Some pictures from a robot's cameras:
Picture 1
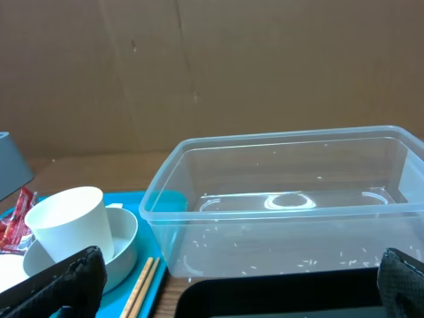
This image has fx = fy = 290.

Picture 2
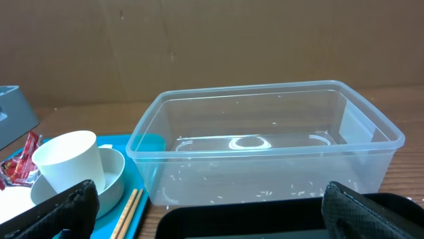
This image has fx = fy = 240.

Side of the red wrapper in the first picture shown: left.
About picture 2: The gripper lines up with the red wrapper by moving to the left.
